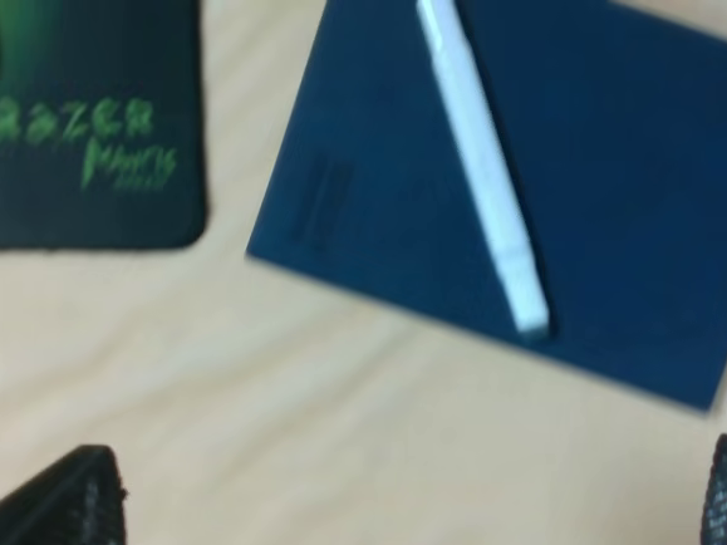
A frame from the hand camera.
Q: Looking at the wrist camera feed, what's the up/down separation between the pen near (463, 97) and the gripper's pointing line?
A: Offset is 2.8 cm up.
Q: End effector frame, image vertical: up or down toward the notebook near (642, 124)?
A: Up.
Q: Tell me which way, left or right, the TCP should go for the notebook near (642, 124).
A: The answer is right.
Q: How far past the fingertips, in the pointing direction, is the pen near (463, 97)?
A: Approx. 23.6 cm.
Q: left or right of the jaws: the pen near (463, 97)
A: right
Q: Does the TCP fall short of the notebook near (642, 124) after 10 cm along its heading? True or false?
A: True.
